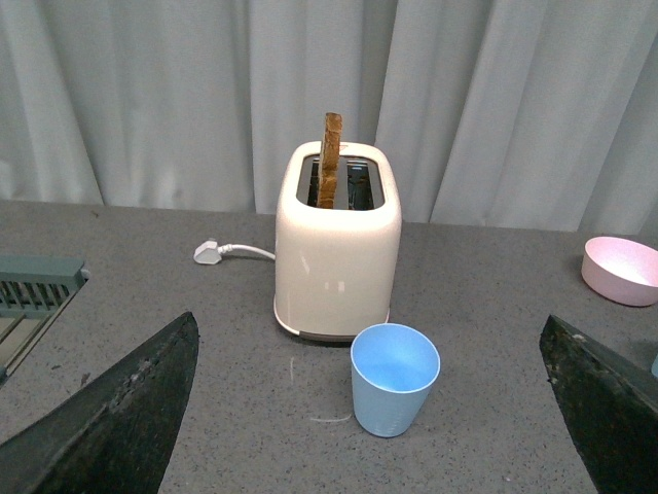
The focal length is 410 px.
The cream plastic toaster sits 11.5 inches from the gripper's fingertips.
